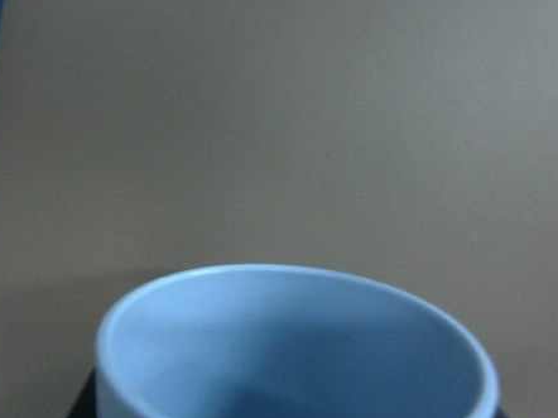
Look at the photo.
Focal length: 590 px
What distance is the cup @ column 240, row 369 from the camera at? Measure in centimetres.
15.7cm
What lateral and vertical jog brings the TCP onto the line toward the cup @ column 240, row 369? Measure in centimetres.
left by 0.8cm; up by 0.5cm
